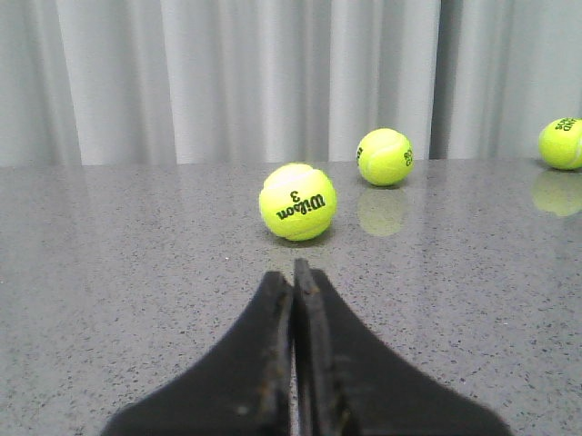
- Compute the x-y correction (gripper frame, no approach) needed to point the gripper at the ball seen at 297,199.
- 9 mm to the right, 53 mm down.
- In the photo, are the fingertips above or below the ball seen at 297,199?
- Below.
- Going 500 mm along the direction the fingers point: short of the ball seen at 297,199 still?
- No.
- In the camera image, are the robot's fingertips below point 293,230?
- Yes.
